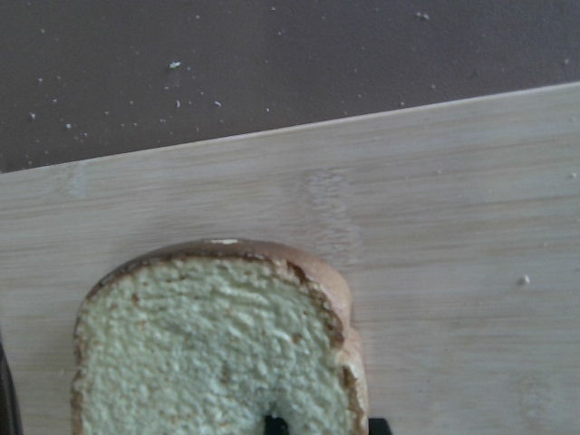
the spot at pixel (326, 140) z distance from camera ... 15.3 cm
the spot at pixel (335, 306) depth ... 13.8 cm
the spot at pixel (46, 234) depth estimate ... 18.6 cm
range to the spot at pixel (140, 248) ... 17.5 cm
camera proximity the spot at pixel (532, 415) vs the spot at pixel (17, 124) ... the spot at pixel (532, 415)
